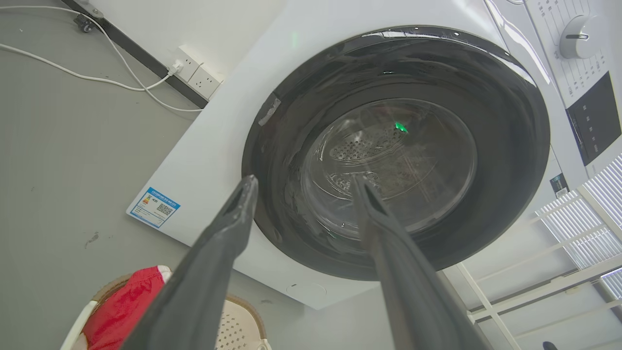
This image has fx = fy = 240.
Which of these two is further from the camera: the point at (561,148), the point at (335,111)? Tell me briefly. The farther one is the point at (561,148).
Can you tell how far the point at (348,313) is from the camera? Answer in millimetres. Tell me briefly. Its depth is about 860 mm.
Compared with the basket at (238,320), is the point at (290,321) closer to the camera? Yes or no? No
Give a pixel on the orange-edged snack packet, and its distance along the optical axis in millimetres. I can't find the orange-edged snack packet in this picture.
